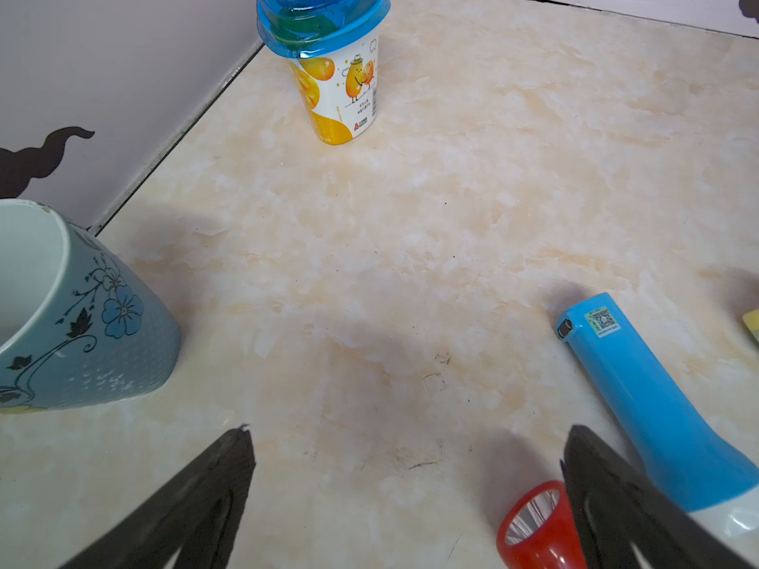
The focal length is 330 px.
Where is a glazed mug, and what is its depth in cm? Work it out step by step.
Location: (49, 328)
Edges: (53, 210), (53, 408)
Apparent size = 408 - 210 = 198 px
Actual size: about 8.3 cm
Depth = focal length * actual size / apparent size = 330 * 8.3 / 198 = 13.8 cm
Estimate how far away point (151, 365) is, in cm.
18.9
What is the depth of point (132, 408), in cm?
20.6
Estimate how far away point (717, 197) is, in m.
0.274
